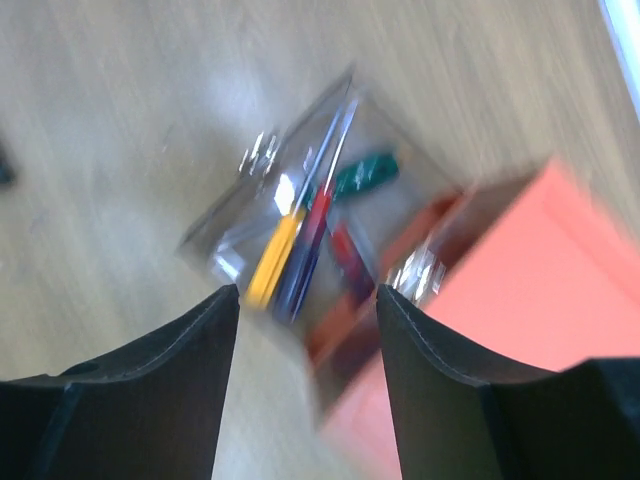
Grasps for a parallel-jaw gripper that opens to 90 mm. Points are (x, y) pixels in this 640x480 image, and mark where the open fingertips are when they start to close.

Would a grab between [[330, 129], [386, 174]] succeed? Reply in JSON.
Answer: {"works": false, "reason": "finger_hits_object"}

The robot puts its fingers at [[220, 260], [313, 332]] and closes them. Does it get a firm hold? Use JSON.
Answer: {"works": false, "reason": "off_balance"}

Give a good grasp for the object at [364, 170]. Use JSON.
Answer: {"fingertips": [[265, 225], [328, 266]]}

